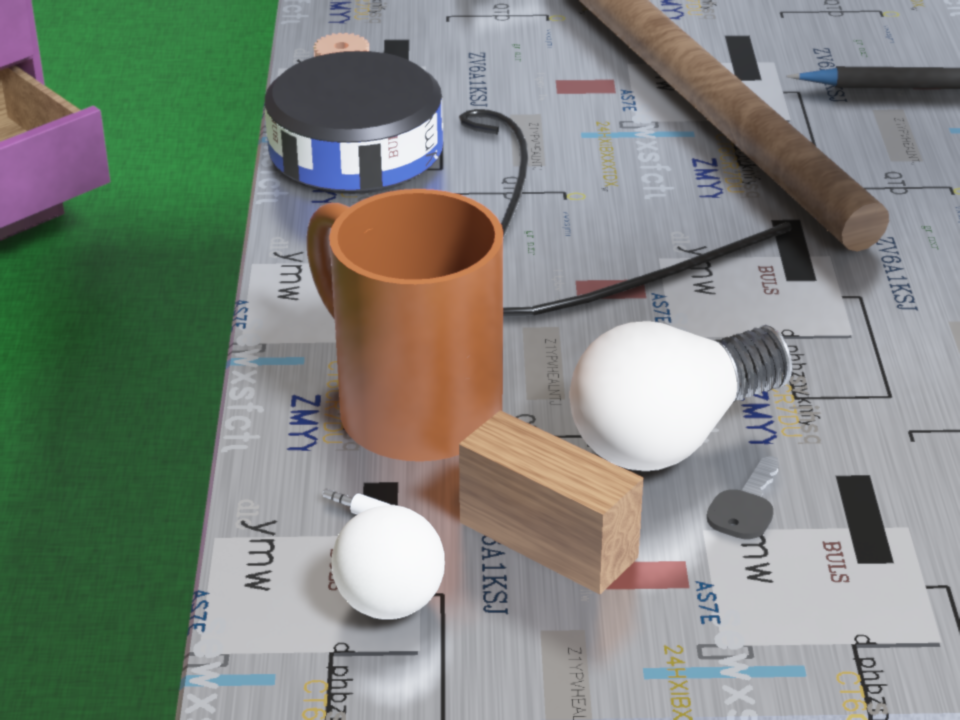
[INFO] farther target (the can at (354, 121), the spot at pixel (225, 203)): spot at pixel (225, 203)
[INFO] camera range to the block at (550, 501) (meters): 0.696
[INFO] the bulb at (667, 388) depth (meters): 0.724
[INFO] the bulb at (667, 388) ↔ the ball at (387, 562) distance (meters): 0.129
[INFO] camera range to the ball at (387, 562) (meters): 0.670
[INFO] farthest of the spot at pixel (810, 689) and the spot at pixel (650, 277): spot at pixel (650, 277)
